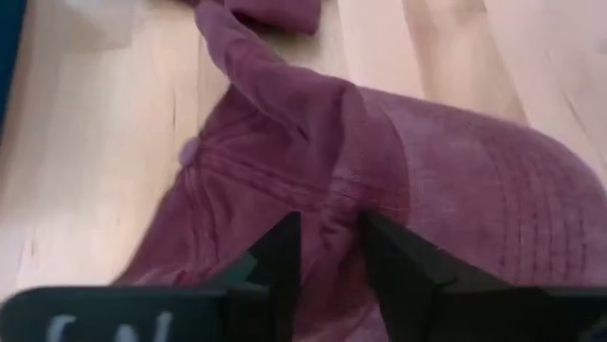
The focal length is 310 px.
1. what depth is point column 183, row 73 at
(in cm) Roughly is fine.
About 19cm.
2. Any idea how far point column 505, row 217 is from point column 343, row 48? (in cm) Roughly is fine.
About 13cm.
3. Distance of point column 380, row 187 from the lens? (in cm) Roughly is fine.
About 11cm.
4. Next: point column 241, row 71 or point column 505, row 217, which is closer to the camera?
Point column 505, row 217.
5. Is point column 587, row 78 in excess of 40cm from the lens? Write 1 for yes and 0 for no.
0
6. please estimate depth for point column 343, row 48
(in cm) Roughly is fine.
About 18cm.
